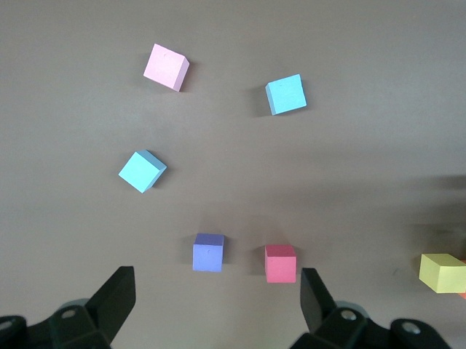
The side-to-side move that centers the gripper on the purple cube seen at <207, 249> is 47 mm left.
Seen from the gripper's frame, the fingertips reach the light blue block seen at <143, 169> by moving 172 mm left, 45 mm up and 396 mm forward.
In the pointing direction, the distance still to close between the jaws and the purple cube seen at <207, 249> is 411 mm.
